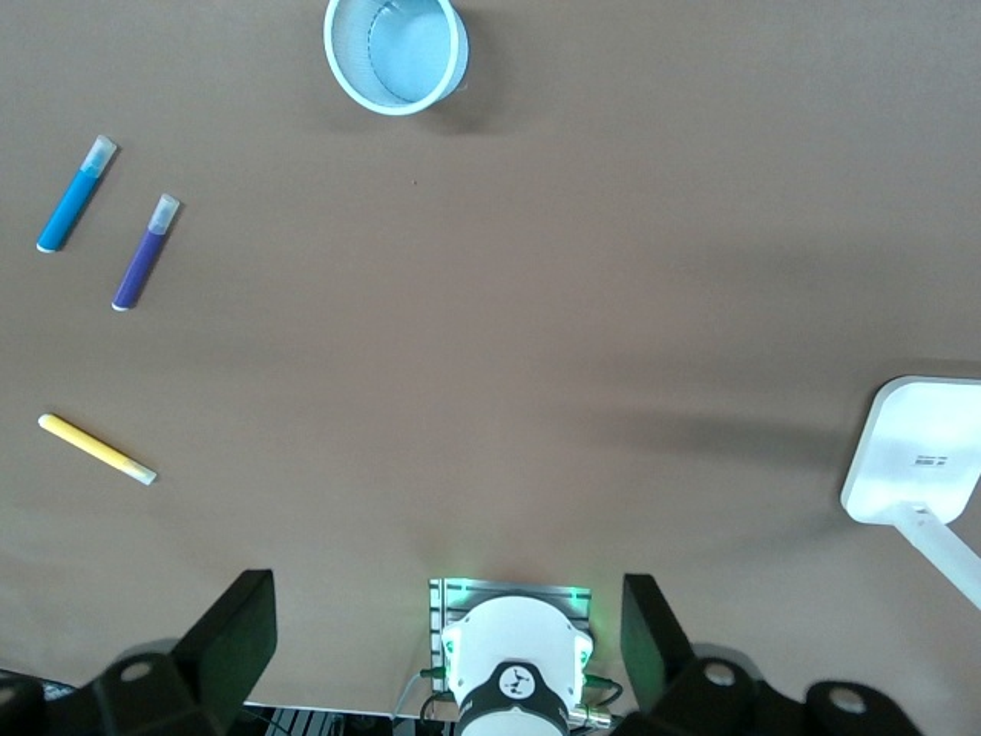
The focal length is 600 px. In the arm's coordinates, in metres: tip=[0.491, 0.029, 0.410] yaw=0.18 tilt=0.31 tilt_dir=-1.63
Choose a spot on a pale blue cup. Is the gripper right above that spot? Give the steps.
Pale blue cup: at (396, 54)
Spot straight below the gripper: (510, 251)
Offset right in the image: about -0.091 m
Offset up in the image: about 0.163 m
Image right, in the arm's axes = (cos(yaw), sin(yaw)) = (cos(0.18), sin(0.18)) = (0.984, 0.179)
Image up, in the arm's axes = (-sin(yaw), cos(yaw)) = (-0.179, 0.984)
Move = offset right * image right + offset up * image up = -0.091 * (0.984, 0.179) + 0.163 * (-0.179, 0.984) = (-0.119, 0.144) m
Goal = tip + move = (0.491, 0.029) + (-0.119, 0.144) = (0.372, 0.173) m
Distance to move = sqrt((-0.119)^2 + 0.144^2) = 0.187 m
Lined up (within 0.02 m)? 0.187 >= 0.02, so no
